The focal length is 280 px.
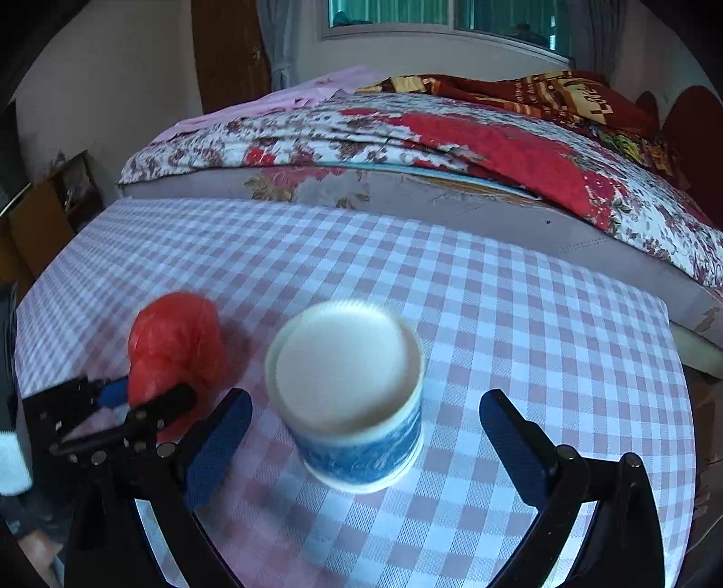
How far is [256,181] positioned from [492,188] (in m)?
0.35

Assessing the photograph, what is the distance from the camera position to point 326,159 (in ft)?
1.11

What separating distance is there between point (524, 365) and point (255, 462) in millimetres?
186

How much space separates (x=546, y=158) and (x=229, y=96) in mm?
2345

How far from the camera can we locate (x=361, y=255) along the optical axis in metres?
0.26

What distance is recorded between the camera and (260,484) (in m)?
0.13

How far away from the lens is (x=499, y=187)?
0.28 m

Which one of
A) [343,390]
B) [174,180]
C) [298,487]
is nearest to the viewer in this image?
[343,390]

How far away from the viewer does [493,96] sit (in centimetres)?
80.6

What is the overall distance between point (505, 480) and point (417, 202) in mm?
316

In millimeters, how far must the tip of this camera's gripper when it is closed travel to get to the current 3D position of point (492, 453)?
86

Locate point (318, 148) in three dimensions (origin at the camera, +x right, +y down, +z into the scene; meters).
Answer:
(-0.064, -0.228, 0.337)

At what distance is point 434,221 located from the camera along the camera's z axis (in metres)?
0.34

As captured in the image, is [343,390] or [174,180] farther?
[174,180]

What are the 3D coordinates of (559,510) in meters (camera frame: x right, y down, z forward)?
(0.047, 0.048, 0.041)

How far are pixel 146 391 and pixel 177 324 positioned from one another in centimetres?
4.9

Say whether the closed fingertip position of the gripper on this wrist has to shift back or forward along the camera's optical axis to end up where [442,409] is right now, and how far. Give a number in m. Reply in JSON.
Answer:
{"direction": "forward", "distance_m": 0.026}

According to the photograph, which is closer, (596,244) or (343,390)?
(343,390)

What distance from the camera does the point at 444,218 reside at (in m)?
0.33

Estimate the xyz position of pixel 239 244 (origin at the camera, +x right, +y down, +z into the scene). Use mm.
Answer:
(-138, -75, 282)

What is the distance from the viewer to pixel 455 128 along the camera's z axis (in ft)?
1.00

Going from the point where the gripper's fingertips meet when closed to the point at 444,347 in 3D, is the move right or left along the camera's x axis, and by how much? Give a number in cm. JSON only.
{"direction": "right", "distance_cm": 5.4}

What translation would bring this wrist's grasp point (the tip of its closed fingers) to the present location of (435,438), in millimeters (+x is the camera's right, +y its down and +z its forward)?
(40, 36, 15)

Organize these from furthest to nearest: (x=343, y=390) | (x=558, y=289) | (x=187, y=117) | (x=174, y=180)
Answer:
(x=187, y=117) > (x=174, y=180) > (x=558, y=289) > (x=343, y=390)

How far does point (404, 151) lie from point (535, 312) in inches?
9.77

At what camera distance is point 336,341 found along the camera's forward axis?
93mm
